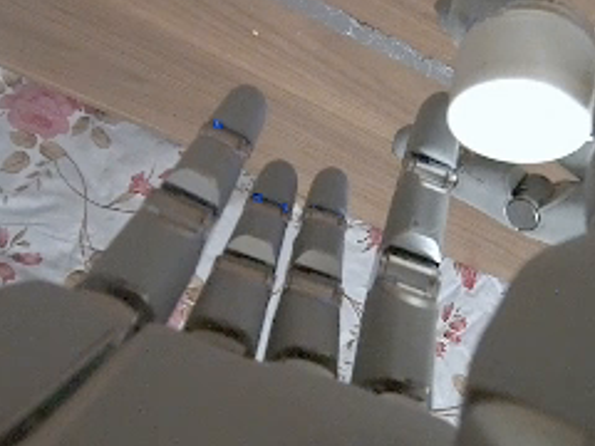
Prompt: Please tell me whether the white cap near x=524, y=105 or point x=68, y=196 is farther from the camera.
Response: point x=68, y=196

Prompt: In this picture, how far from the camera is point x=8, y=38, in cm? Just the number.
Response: 48.5

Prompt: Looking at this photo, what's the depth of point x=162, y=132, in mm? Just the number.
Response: 554

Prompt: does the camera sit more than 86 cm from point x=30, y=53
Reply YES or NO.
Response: NO

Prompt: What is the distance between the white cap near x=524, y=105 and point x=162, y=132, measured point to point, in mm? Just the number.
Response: 454

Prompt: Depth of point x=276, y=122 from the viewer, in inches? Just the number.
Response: 18.7

